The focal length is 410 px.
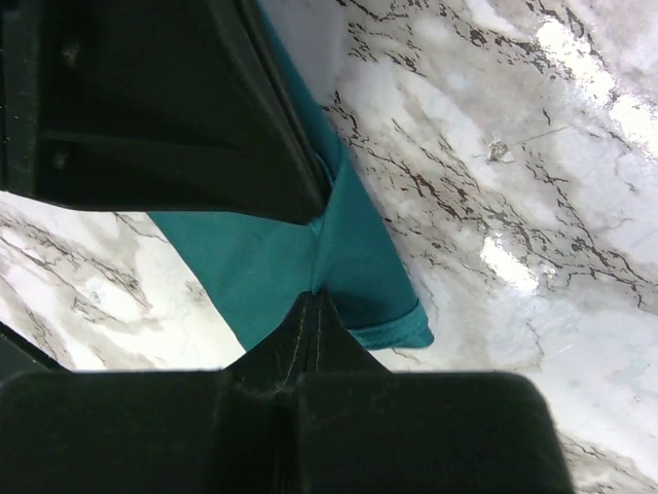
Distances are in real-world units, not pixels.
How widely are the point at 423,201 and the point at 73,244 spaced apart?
0.174 m

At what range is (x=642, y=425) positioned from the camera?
15.8 cm

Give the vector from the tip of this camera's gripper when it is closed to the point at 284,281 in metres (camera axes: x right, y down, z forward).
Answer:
(-0.013, -0.006, 0.017)

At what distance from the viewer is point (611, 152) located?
115 millimetres

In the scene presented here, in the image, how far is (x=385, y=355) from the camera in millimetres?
178

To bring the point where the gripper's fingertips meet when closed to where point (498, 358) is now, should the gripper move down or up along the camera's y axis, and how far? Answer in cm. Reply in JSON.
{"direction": "down", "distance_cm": 2.4}

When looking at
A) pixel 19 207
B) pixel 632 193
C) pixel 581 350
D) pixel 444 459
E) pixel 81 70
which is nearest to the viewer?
pixel 444 459

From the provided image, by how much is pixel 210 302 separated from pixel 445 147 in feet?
0.422

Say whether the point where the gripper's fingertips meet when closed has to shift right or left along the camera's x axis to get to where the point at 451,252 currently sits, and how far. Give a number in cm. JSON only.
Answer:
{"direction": "right", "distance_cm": 4.9}

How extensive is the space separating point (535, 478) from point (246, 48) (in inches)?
3.44

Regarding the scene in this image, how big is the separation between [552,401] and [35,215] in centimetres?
25.4

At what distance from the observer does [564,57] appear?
10.8cm

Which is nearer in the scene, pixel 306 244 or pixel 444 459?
pixel 444 459

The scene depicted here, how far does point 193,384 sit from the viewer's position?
3.4cm

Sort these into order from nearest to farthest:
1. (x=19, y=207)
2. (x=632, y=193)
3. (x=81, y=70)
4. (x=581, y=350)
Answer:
1. (x=81, y=70)
2. (x=632, y=193)
3. (x=581, y=350)
4. (x=19, y=207)

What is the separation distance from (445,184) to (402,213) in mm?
18

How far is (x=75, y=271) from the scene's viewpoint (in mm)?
211

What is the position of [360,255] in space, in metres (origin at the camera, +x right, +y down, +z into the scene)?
(0.010, 0.002, 0.140)

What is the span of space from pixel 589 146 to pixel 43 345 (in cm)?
31.2

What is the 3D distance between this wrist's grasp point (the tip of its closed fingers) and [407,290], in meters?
0.035

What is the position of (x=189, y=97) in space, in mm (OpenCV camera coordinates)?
(-33, -35, 93)

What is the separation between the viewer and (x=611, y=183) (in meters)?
0.119

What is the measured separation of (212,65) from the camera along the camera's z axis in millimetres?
87

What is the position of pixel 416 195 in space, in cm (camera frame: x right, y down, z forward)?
(2.9, -1.8, 13.8)

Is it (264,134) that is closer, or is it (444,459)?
(444,459)

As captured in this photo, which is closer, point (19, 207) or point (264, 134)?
point (264, 134)

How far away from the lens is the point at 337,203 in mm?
134
